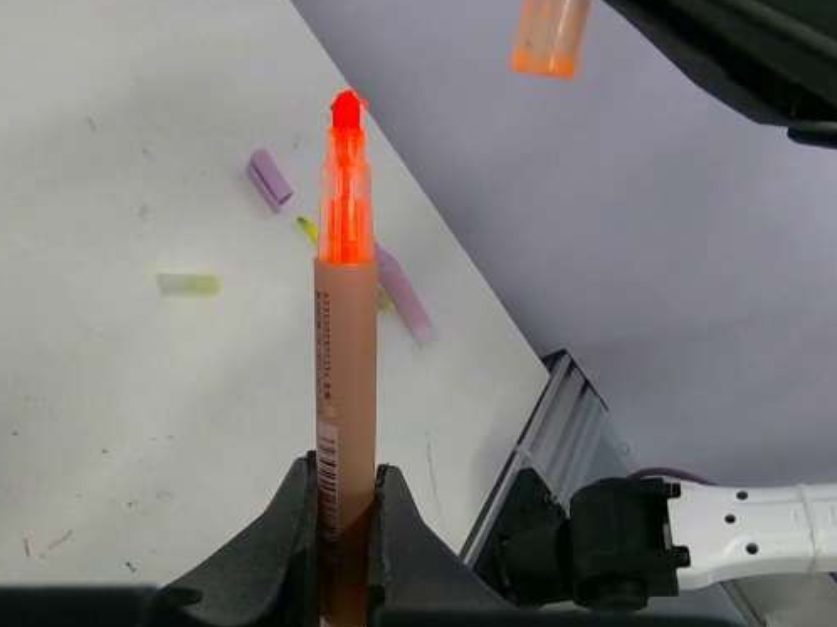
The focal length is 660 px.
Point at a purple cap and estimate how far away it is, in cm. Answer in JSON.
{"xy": [263, 172], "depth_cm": 48.9}
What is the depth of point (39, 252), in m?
0.366
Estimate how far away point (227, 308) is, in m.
0.444
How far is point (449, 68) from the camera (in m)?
0.624
